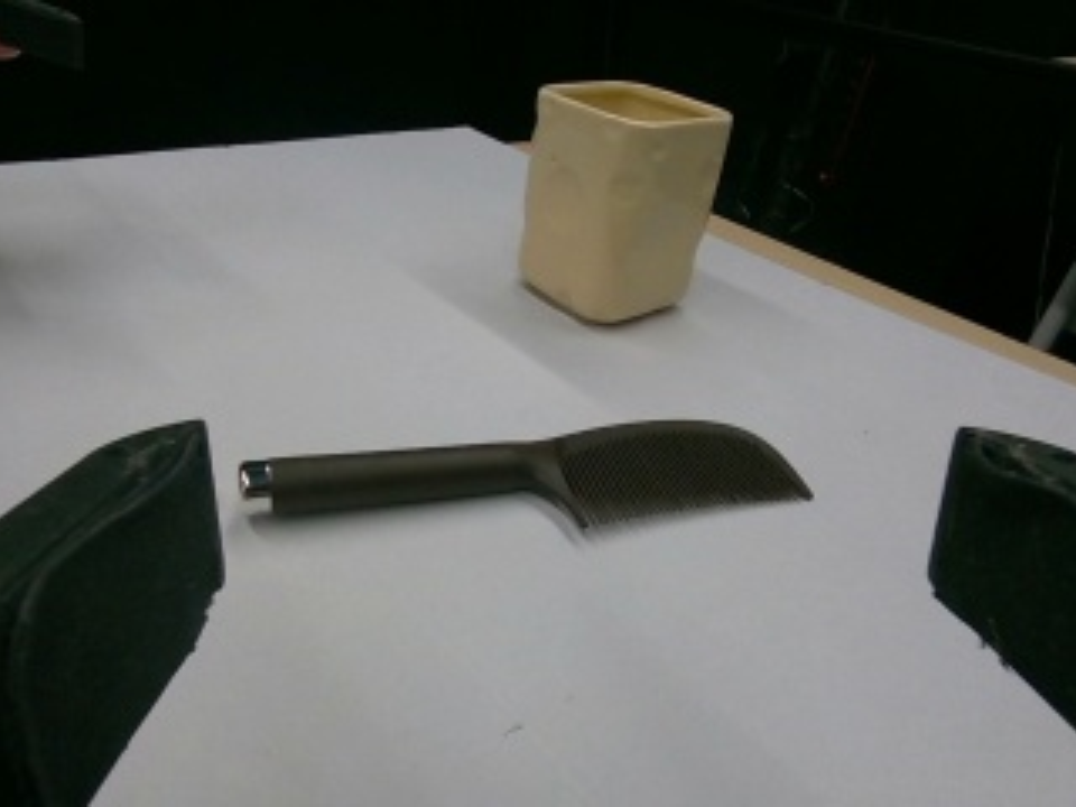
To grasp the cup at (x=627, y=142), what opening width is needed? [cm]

Roughly 9.7 centimeters.

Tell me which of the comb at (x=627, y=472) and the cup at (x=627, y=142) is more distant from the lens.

Farther: the cup

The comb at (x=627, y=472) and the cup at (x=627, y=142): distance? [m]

Roughly 0.158 meters.

